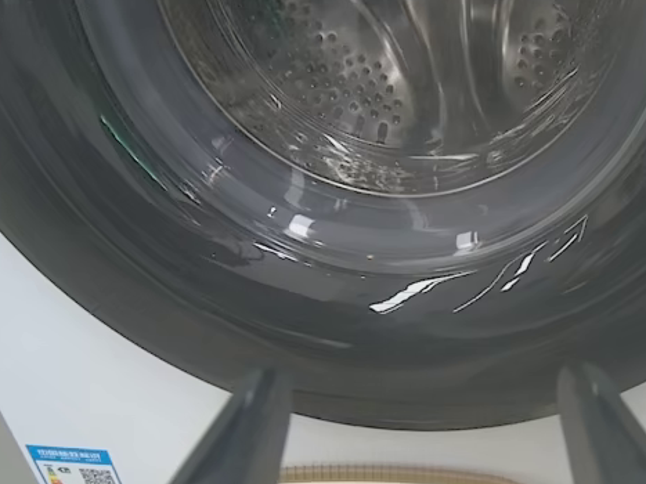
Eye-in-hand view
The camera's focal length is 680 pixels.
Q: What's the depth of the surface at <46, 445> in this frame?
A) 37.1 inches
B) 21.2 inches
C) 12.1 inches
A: B
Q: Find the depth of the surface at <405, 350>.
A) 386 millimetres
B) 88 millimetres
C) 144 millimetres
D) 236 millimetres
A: A
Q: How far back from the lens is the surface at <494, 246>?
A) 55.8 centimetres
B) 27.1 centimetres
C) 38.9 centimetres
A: C
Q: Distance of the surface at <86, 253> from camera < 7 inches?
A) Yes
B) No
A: B
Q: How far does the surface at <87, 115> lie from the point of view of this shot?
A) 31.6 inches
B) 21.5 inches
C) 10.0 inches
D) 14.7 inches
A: D
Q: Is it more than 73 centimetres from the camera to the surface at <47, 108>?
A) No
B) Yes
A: A
